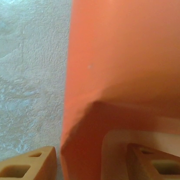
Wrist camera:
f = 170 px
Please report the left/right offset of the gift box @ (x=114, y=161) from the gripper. 14 millimetres right
